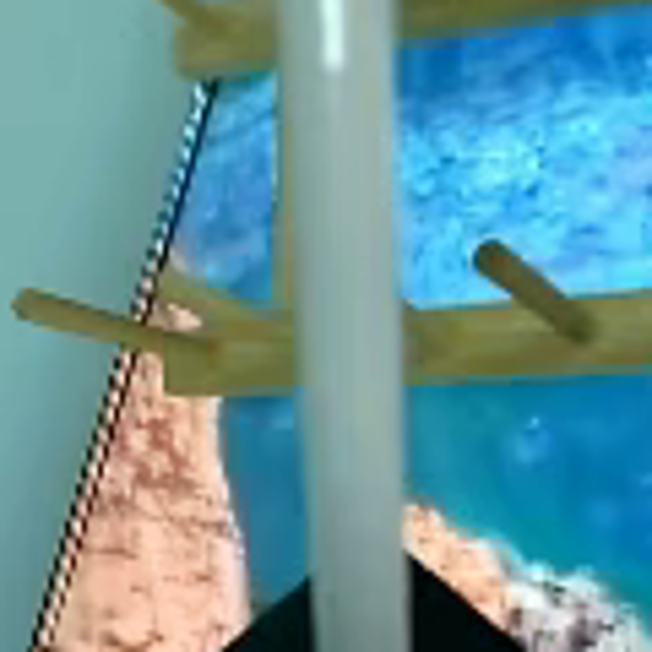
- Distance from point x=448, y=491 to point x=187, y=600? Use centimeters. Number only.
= 9.4
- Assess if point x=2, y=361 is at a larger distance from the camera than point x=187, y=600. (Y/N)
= Y.
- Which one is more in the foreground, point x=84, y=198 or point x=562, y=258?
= point x=562, y=258
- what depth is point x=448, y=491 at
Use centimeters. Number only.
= 37.1
